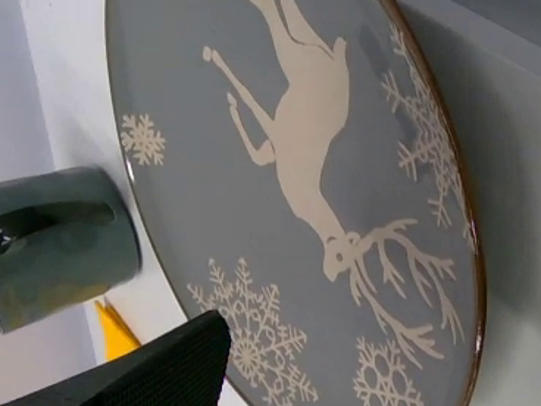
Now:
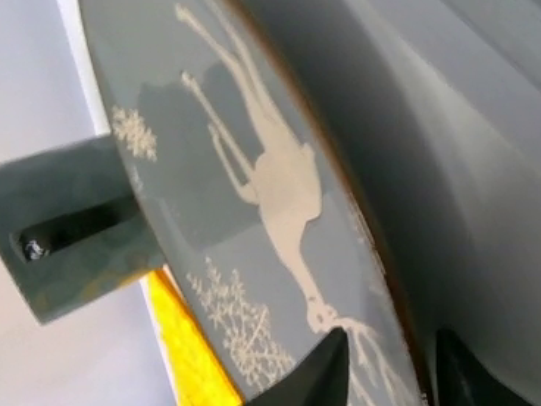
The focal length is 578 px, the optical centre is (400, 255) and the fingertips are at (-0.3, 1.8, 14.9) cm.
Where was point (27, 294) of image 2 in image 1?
out of view
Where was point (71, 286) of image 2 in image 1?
[35, 287]
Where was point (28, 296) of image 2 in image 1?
out of view
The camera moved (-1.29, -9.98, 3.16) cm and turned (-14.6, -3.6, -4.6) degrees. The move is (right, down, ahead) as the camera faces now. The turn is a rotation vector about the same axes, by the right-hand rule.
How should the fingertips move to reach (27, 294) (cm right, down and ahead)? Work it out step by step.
Same point in image 1: out of view, so can't triangulate
Estimated depth ≈ 29.2 cm
Right of the camera ≈ -19.1 cm
Down from the camera ≈ 2.0 cm
From the fingertips = (right, down, depth) - fingertips = (-19.1, 2.0, 29.2) - (-0.3, 1.8, 14.9) = (-18.8, 0.2, 14.3) cm
Between the fingers? no
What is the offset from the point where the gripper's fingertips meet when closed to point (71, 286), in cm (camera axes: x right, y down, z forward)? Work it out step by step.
Same point in image 1: (35, 287)
Lens distortion: small
Corrected for the turn = (35, 287) rotated by (14.6, 3.6, 4.6) degrees = (80, 112)
Disparity in y = 112 - 286 = -174 px
Pixels from centre = 112 - 255 = -143 px
Depth = (focal length * move down - pixels from centre * move ahead) / disparity = (578 * (-9.98) - (-143) * 3.16) / (-174) = (-5768.44 - (-451.88)) / (-174) = -5316.56 / (-174) = 30.6 cm
Right of the camera ≈ -17.6 cm
Down from the camera ≈ 1.6 cm
From the fingertips = (right, down, depth) - fingertips = (-17.6, 1.6, 30.6) - (-0.3, 1.8, 14.9) = (-17.3, -0.2, 15.7) cm
Between the fingers? no
